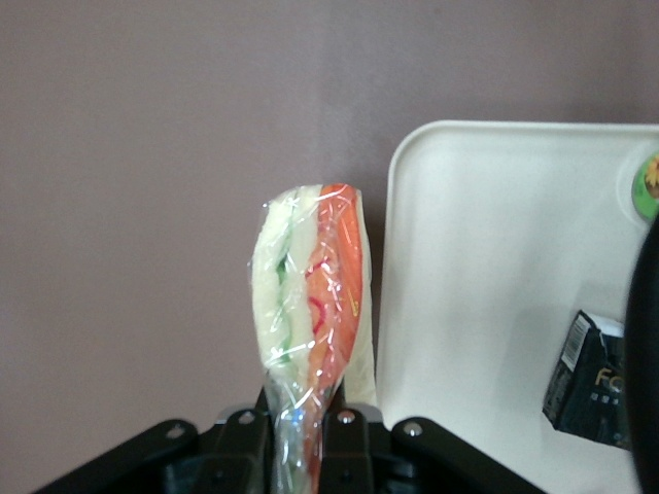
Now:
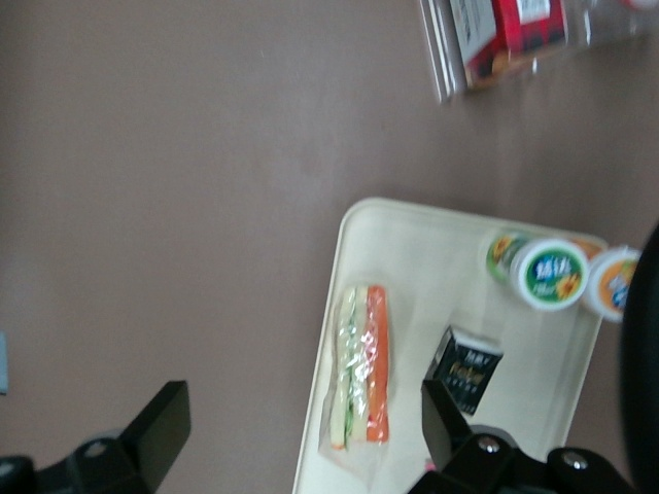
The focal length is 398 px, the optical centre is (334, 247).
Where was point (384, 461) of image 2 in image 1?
out of view
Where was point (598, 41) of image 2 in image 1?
out of view
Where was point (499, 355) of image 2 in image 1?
out of view
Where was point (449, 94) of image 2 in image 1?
out of view
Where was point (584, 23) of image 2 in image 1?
out of view
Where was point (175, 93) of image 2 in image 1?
[133, 15]
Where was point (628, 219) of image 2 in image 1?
out of view
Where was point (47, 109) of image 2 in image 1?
out of view
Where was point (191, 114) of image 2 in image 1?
[158, 43]
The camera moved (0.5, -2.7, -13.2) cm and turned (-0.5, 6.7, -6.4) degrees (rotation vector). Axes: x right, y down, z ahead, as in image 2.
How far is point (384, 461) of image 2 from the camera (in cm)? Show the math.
Match in image 1: out of view, so can't triangulate
Depth ~ 43.3 cm
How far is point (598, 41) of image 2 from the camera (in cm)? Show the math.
Match in image 1: out of view, so can't triangulate
Depth ~ 35.3 cm
